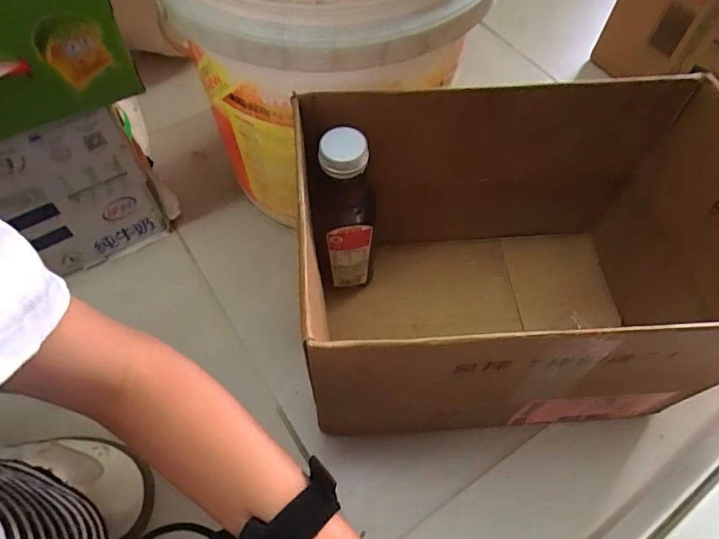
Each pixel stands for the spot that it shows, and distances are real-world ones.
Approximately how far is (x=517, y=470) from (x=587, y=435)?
3.16 inches

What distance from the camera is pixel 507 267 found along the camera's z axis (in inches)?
22.42

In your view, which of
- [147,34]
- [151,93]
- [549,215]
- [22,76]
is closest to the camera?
[22,76]

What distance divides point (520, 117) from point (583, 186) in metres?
0.137

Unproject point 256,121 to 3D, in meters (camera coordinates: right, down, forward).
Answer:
(-0.097, -0.139, 0.448)

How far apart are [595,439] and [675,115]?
30.8 centimetres

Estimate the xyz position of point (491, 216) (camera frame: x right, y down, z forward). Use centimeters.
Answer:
(15.0, -6.0, 56.0)

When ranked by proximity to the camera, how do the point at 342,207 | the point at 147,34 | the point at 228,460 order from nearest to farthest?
1. the point at 228,460
2. the point at 342,207
3. the point at 147,34

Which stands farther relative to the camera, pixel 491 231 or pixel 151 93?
pixel 151 93

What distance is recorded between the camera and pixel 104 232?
54.2 cm

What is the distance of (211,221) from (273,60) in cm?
30.3

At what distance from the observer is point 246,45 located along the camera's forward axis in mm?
355

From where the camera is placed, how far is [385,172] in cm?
50.1

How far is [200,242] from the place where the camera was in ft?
1.956

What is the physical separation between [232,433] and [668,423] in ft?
1.470

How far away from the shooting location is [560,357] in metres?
0.325

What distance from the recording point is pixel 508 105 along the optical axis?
0.410 m

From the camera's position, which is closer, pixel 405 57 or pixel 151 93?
pixel 405 57

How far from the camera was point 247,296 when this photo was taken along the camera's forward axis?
0.552 meters

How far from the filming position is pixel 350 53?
35.1 centimetres

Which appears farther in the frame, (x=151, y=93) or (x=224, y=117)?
(x=151, y=93)

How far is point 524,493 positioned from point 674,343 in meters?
0.221

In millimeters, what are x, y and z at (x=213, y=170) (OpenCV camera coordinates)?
(-205, -138, 663)
